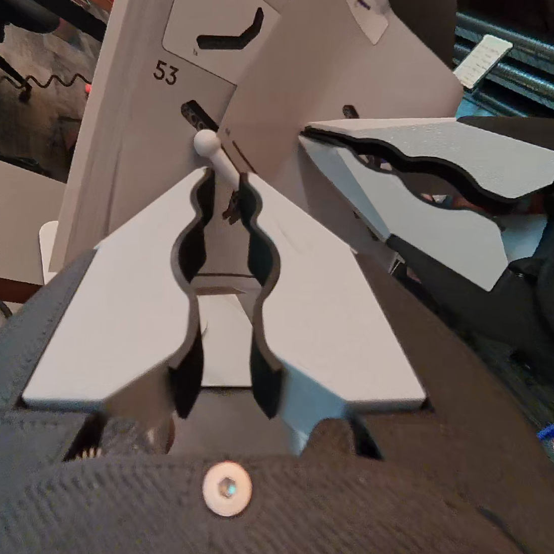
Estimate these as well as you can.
Of point x=462, y=169 and point x=374, y=243, the one farther from the camera is point x=374, y=243.
Point x=549, y=398 lies at a distance from point x=153, y=8 of about 354.7 cm.
The depth at point x=470, y=377 is 7.6 cm.
Taking depth into account, point x=470, y=377 and point x=56, y=146 are 216.1 cm apart.
The distance between the camera and point x=549, y=398 comes out to 305.7 cm.
